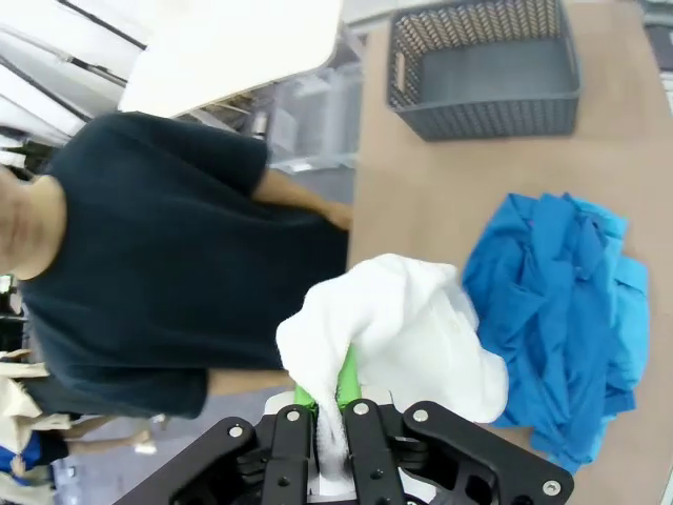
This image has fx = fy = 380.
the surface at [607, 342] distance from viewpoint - 400 mm
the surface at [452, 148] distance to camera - 620 mm
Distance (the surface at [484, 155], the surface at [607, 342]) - 355 mm
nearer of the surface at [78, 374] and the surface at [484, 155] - the surface at [78, 374]
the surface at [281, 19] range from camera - 963 mm
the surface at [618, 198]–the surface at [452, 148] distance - 294 mm
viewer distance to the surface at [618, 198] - 462 mm
